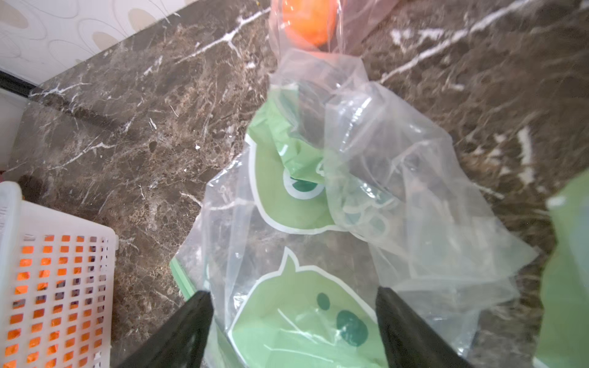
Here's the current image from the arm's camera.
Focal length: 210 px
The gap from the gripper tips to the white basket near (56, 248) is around 10.4 in.
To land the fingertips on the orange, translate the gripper 0.5 in right, 5.1 in up and 6.3 in forward.
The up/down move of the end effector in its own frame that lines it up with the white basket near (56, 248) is 2.3 in down.
